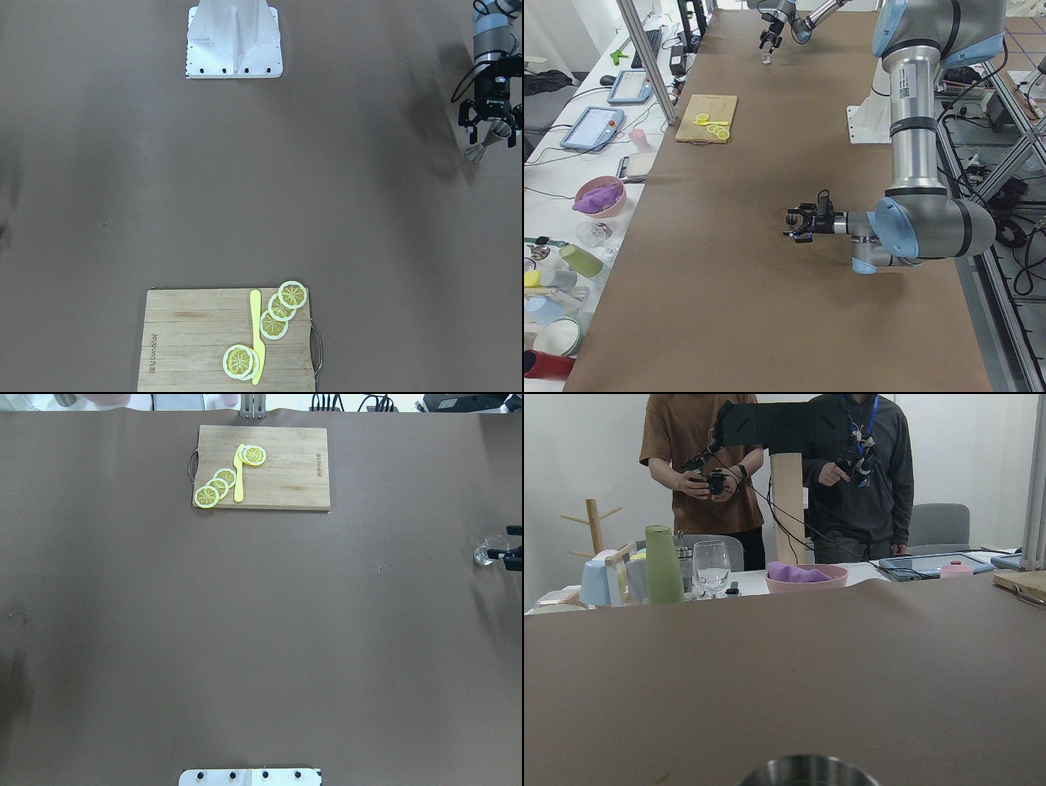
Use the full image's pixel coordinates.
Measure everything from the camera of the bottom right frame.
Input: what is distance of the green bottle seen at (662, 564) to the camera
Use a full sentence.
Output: The green bottle seen at (662, 564) is at a depth of 74.6 cm.
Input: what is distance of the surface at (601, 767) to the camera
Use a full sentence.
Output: The surface at (601, 767) is at a depth of 29.8 cm.
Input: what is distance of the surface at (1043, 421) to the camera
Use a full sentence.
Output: The surface at (1043, 421) is at a depth of 71.1 cm.
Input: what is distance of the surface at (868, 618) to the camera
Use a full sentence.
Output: The surface at (868, 618) is at a depth of 58.6 cm.
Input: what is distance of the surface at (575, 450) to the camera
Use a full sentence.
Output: The surface at (575, 450) is at a depth of 229.2 cm.
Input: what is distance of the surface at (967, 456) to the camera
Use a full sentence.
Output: The surface at (967, 456) is at a depth of 274.0 cm.
